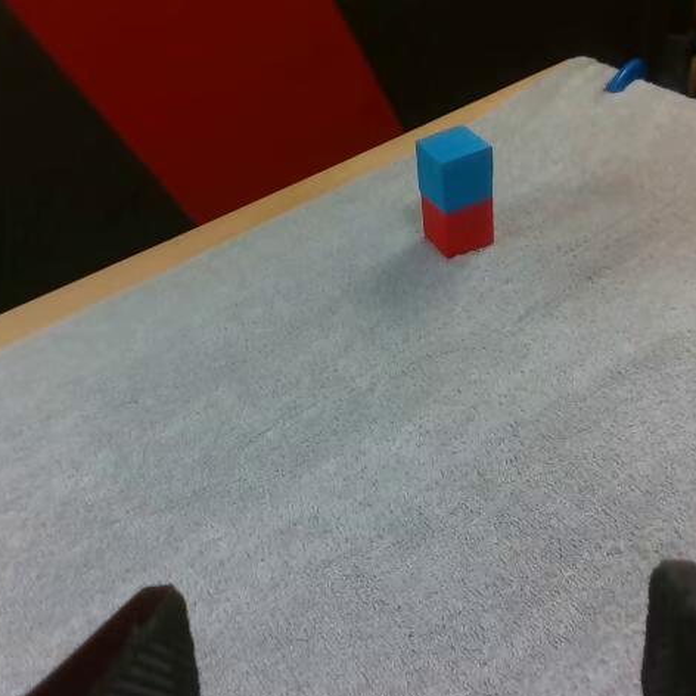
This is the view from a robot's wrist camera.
| estimated width of the small blue cube at (454, 158) | 5.1 centimeters. |
| the small blue cube at (454, 158) depth | 58.3 centimeters. |
